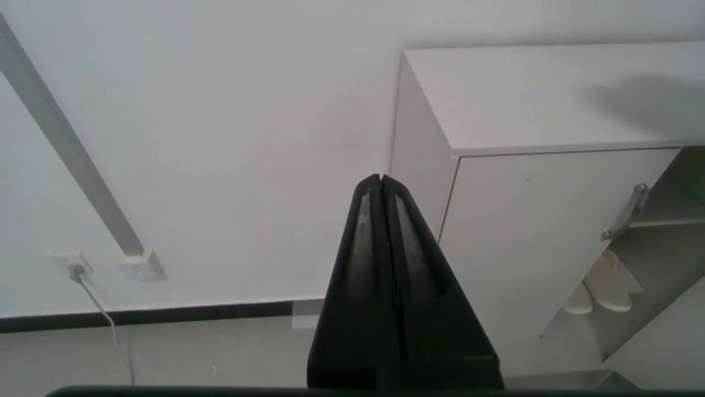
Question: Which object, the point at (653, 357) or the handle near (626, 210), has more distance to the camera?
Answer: Looks like the point at (653, 357).

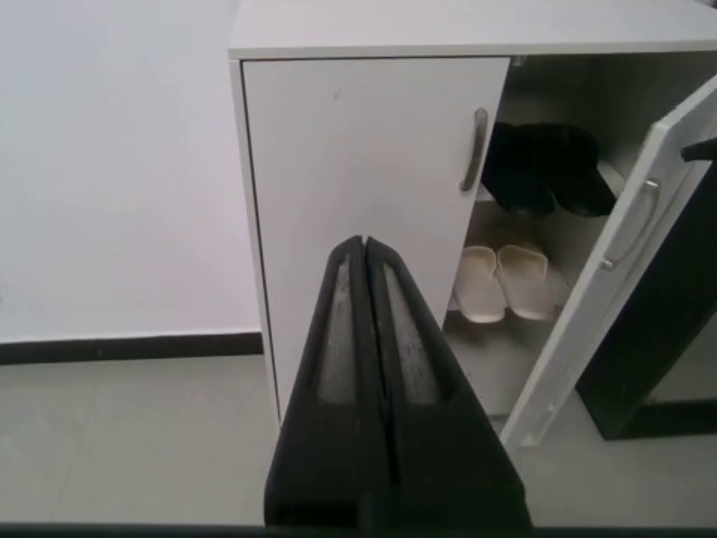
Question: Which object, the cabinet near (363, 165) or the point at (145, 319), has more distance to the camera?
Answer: Looks like the point at (145, 319).

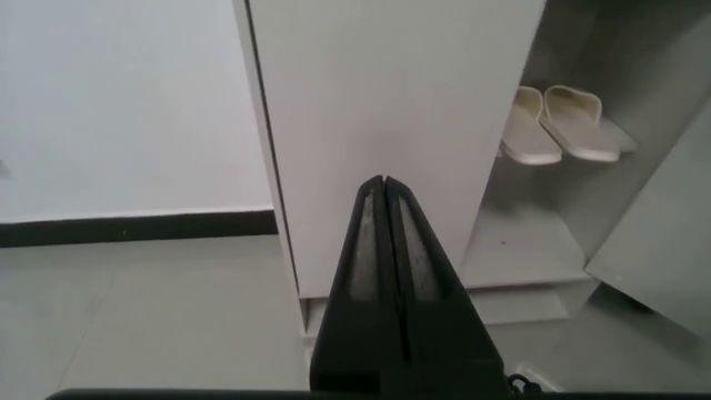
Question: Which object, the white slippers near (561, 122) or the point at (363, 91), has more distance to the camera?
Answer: Looks like the white slippers near (561, 122).

